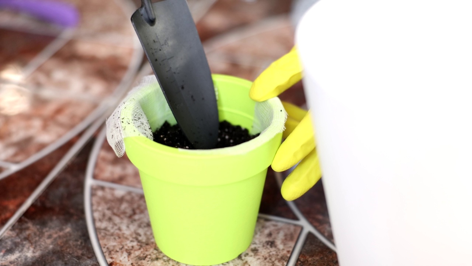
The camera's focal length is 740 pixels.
Say the depth of the green plastic flower pot located at (x=209, y=180). (in millimetres)
Answer:
506 mm
Could you tell me the width of the green plastic flower pot located at (x=209, y=180)? (in millimetres)
Answer:
107 mm
